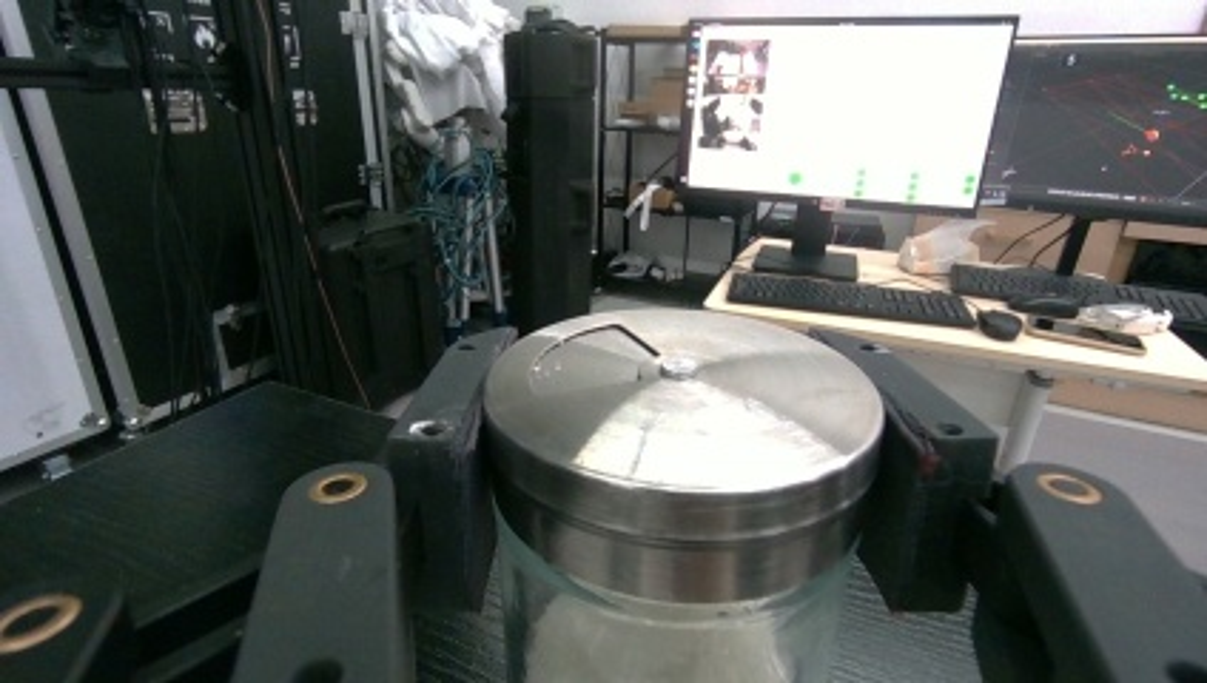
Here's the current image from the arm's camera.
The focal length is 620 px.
Input: Looking at the picture, what's the actual width of the metal lid, in inches? Return JSON.
Output: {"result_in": 1.7}
Input: depth of the metal lid
Use inches. Return JSON.
Output: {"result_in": 2.9}
